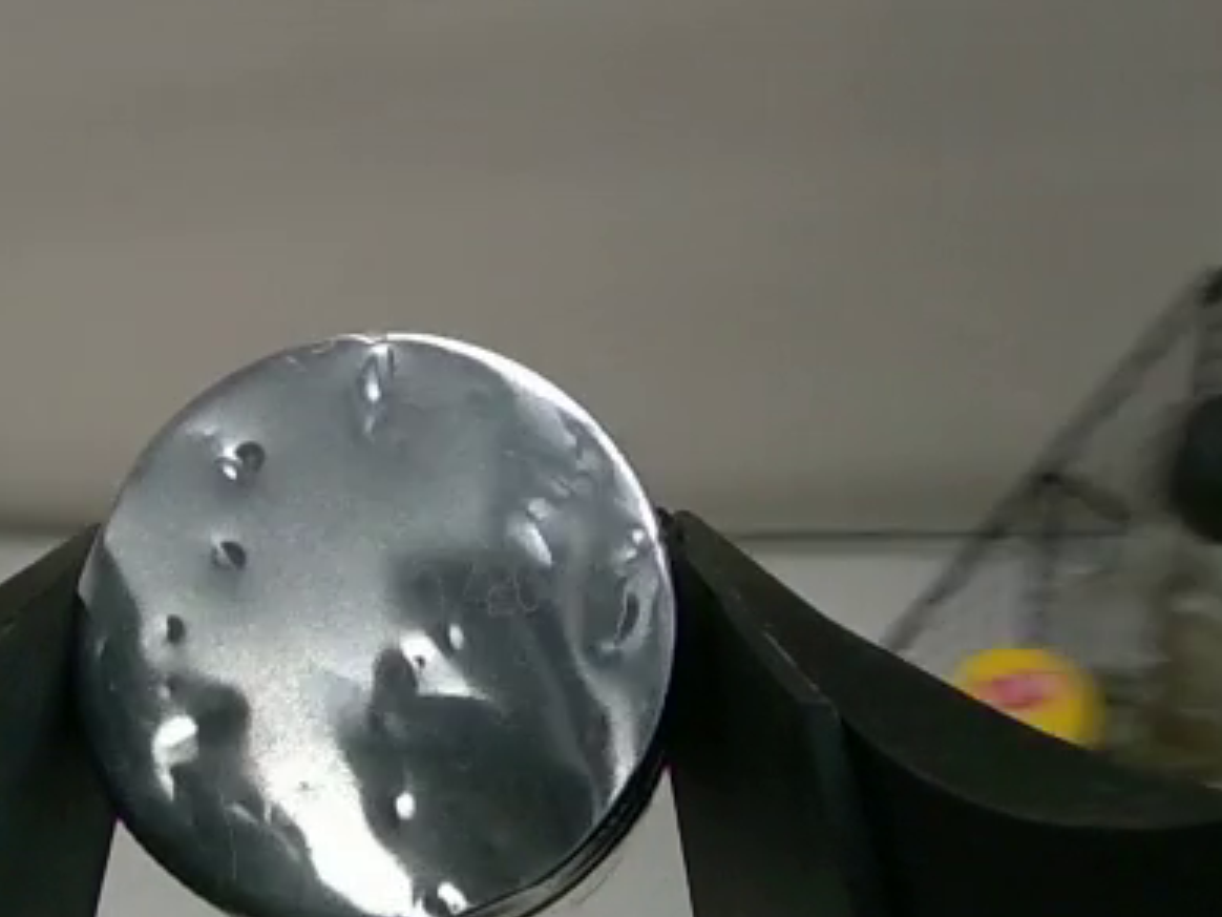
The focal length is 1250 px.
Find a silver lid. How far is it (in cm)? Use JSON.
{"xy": [379, 631], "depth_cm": 11.2}
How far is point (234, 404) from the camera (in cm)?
12.5
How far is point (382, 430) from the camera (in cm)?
12.0
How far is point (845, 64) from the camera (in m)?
0.518
